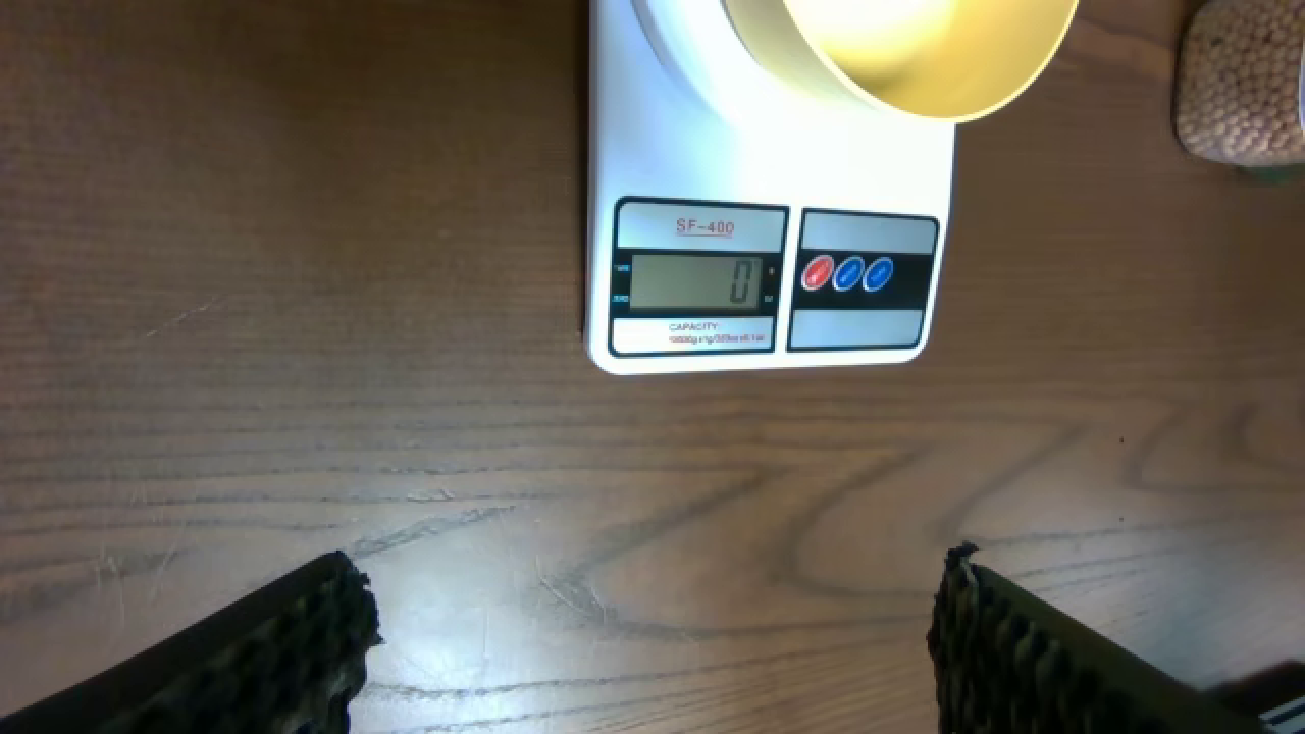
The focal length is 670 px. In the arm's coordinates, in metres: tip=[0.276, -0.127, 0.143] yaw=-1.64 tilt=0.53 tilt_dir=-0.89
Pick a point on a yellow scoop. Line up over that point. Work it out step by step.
Yellow scoop: pixel (934, 60)
Spot straight below the gripper: (484, 421)
Error right in the image ≈ 0.146 m
Error up in the image ≈ 0.127 m
Image right, in the arm's axes = (cos(yaw), sin(yaw)) = (cos(-1.64), sin(-1.64)) = (-0.069, -0.998)
Image up, in the arm's axes = (-sin(yaw), cos(yaw)) = (0.998, -0.069)
Move = error right * image right + error up * image up = 0.146 * (-0.069, -0.998) + 0.127 * (0.998, -0.069) = (0.117, -0.154) m
New position = tip + move = (0.276, -0.127) + (0.117, -0.154) = (0.393, -0.281) m
Distance to move = sqrt(0.117^2 + (-0.154)^2) = 0.193 m
Lined up before the move (within 0.02 m)? 0.193 >= 0.02, so no
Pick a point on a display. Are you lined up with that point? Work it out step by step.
Display: pixel (677, 282)
Spot straight below the gripper: (484, 421)
Error right in the image ≈ 0.064 m
Error up in the image ≈ 0.050 m
Image right, in the arm's axes = (cos(yaw), sin(yaw)) = (cos(-1.64), sin(-1.64)) = (-0.069, -0.998)
Image up, in the arm's axes = (-sin(yaw), cos(yaw)) = (0.998, -0.069)
Move = error right * image right + error up * image up = 0.064 * (-0.069, -0.998) + 0.050 * (0.998, -0.069) = (0.045, -0.067) m
New position = tip + move = (0.276, -0.127) + (0.045, -0.067) = (0.321, -0.194) m
Distance to move = sqrt(0.045^2 + (-0.067)^2) = 0.081 m
Lined up (within 0.02 m)? 0.081 >= 0.02, so no
